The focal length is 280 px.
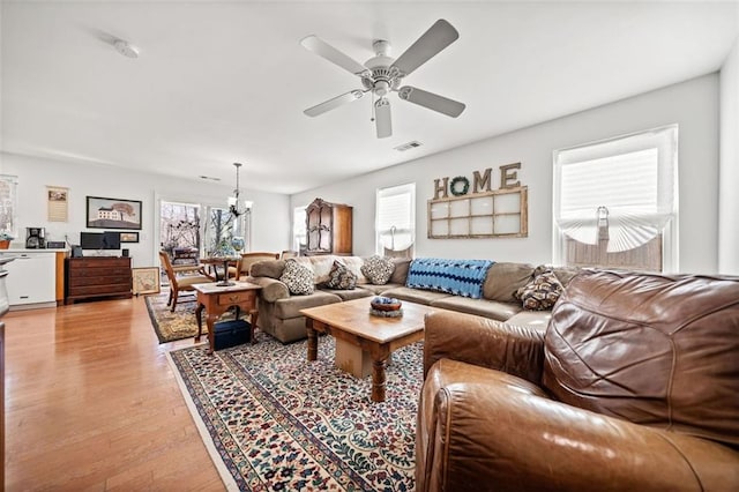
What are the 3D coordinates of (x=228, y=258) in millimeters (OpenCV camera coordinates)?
(-1526, 131, 3004)

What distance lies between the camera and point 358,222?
5.64 meters

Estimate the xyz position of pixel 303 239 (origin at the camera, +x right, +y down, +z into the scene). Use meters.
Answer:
(-1.74, -0.17, 7.30)

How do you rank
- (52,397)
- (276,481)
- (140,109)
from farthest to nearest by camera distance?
1. (140,109)
2. (52,397)
3. (276,481)

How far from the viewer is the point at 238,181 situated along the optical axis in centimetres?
627

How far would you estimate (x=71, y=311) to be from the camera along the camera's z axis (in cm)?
410

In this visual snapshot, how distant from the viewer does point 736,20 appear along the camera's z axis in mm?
1736

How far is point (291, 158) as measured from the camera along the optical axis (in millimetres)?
4586

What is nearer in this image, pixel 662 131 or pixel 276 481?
pixel 276 481

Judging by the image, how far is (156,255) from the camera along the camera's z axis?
568 centimetres

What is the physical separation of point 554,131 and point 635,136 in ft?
2.29

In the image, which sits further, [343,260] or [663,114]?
[343,260]

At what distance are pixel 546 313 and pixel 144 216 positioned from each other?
6943mm

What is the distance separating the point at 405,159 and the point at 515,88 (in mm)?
2282

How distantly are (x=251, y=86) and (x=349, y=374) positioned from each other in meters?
2.60

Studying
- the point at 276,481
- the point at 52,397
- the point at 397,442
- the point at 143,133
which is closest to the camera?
the point at 276,481

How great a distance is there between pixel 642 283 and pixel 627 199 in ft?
7.53

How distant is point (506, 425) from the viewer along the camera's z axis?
61 cm

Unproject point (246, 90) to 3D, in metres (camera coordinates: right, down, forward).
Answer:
(-1.12, -1.42, 2.54)

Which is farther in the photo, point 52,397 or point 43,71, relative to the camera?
point 43,71

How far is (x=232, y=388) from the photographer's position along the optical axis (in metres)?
1.99

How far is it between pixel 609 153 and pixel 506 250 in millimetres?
1404

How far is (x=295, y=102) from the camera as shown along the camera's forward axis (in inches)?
108
